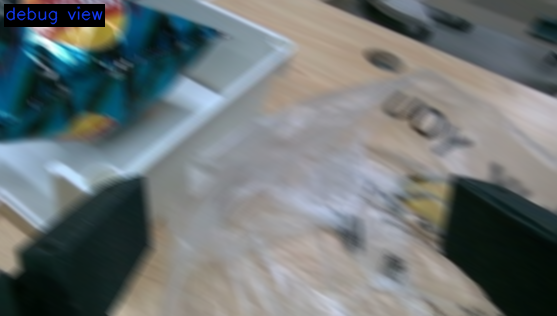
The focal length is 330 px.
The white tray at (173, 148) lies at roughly 18.8 centimetres from the camera.
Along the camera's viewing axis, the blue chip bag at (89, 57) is 20.1 centimetres out.
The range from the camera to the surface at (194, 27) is 25.0 centimetres.
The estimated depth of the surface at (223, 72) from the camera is 31.5 centimetres.
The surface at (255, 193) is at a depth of 22.5 centimetres.
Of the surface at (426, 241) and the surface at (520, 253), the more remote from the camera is the surface at (426, 241).
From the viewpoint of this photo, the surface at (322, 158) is 25.6 centimetres away.
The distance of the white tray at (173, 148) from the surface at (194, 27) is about 11.3 centimetres.
